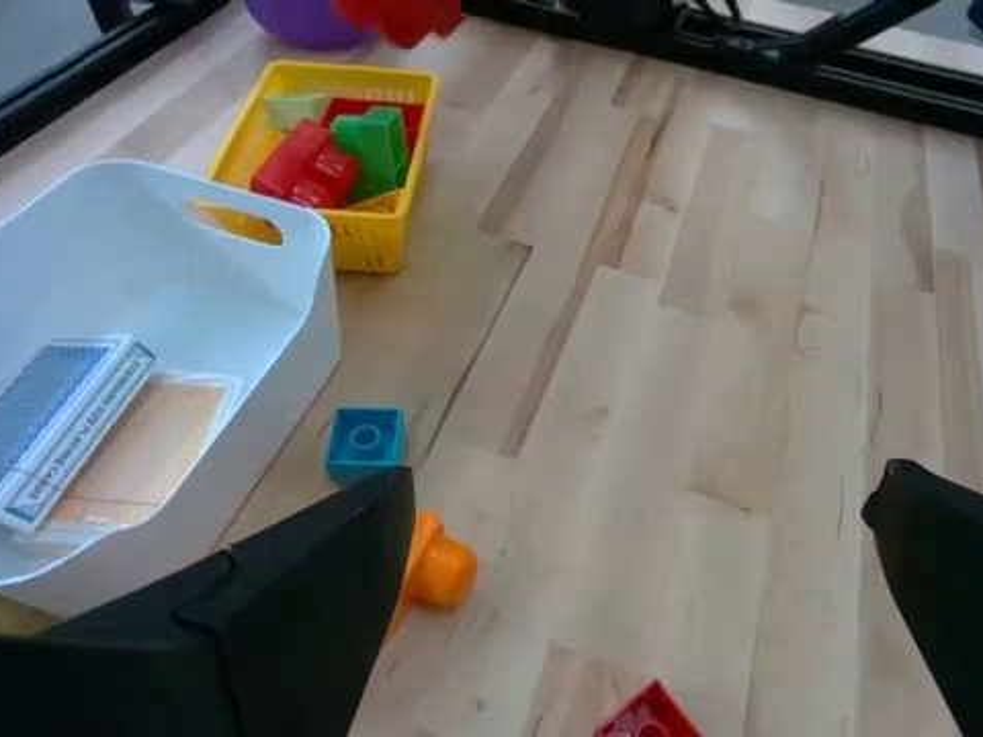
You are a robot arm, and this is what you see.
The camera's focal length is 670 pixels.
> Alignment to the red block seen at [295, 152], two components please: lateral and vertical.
left by 17.2 cm; up by 4.6 cm
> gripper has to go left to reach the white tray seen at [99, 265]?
yes
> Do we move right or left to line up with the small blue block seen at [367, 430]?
left
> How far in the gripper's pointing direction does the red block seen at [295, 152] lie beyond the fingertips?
29.5 cm
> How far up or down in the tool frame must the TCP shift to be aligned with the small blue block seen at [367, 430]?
down by 7.8 cm
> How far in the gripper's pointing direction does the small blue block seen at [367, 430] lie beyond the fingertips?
19.2 cm
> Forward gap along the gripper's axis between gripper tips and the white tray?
24.6 cm
